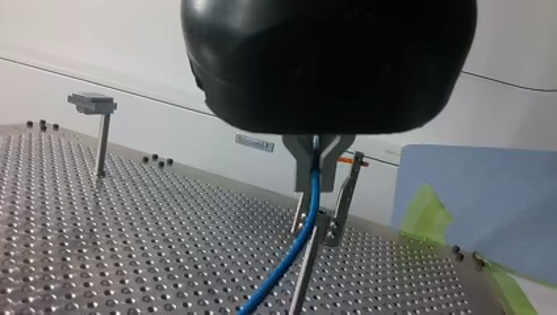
Quick one: depth of the spot at (109, 151)?
Answer: 694mm
The spot at (486, 238) vs the spot at (86, 234): is the first one nearer the camera? Answer yes or no.
Answer: no
Let me know the depth of the spot at (246, 244).
Answer: 469mm
